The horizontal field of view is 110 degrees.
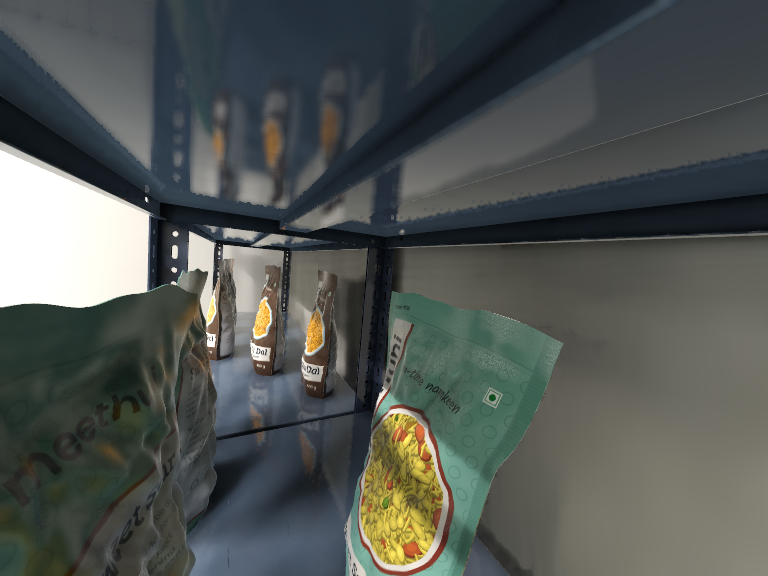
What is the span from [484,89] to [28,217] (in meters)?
2.073

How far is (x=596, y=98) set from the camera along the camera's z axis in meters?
0.074

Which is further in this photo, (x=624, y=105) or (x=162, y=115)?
(x=162, y=115)

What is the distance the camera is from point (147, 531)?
0.459ft

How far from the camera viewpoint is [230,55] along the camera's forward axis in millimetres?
91

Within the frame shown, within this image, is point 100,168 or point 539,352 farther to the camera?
point 100,168

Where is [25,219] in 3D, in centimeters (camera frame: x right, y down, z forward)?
(-166.5, -31.8, 125.4)

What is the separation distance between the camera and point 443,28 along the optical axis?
0.242ft

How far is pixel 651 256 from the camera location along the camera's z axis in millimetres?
225

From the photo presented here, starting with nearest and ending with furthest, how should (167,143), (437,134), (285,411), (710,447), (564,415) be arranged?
(437,134)
(167,143)
(710,447)
(564,415)
(285,411)

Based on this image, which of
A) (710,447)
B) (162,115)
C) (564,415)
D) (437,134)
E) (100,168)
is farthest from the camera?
(564,415)

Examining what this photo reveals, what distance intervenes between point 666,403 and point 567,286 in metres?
0.120

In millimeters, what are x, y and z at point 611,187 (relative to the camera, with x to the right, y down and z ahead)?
(151, -67, 179)

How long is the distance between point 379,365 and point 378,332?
0.072m

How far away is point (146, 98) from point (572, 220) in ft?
1.066

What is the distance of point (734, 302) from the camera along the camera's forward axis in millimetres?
187

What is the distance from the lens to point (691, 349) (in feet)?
0.668

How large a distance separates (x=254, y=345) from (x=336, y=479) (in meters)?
0.475

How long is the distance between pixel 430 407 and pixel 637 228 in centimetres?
22.3

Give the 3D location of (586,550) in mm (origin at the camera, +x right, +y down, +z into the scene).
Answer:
(193, 250, 257)

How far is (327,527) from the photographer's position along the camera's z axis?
0.341 m

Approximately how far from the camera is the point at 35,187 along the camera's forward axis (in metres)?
1.258

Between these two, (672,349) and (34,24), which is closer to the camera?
(34,24)
